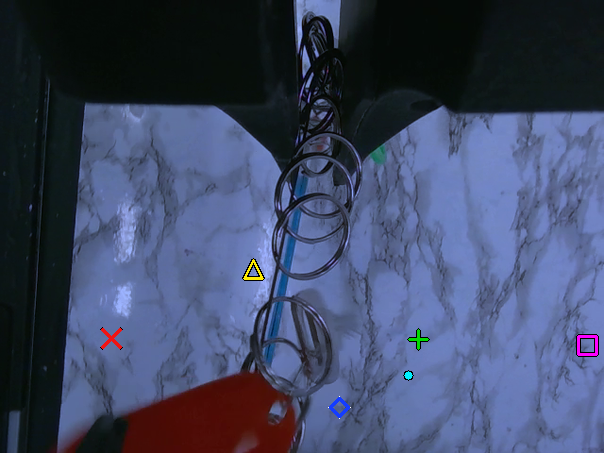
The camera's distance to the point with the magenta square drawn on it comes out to 48 cm.
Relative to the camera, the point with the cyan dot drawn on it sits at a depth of 44 cm.
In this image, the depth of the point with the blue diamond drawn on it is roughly 43 cm.
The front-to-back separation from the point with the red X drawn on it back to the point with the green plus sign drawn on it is 6 cm.
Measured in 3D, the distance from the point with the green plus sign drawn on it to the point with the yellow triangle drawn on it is 21 cm.
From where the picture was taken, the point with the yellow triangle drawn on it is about 39 cm away.
